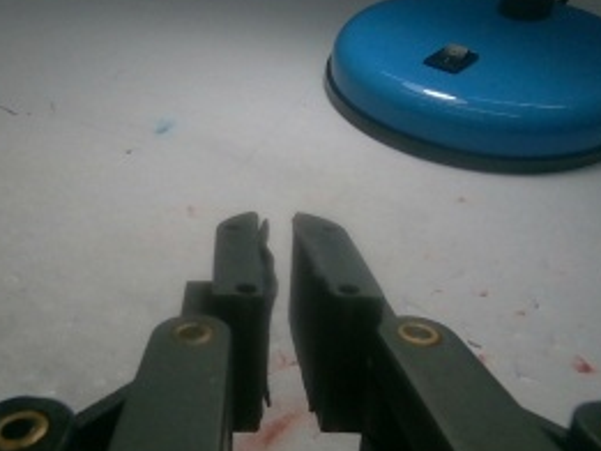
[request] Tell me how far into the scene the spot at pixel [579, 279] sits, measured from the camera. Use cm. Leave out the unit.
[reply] 17.0
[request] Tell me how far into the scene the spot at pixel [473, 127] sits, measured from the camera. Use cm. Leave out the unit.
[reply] 20.5
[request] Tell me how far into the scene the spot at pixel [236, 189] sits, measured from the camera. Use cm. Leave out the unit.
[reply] 19.5
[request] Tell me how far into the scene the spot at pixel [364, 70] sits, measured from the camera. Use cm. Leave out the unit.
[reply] 22.8
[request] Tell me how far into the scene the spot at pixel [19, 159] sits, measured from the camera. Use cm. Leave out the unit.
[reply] 20.3
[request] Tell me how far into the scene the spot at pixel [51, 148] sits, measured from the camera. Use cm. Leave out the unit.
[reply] 21.1
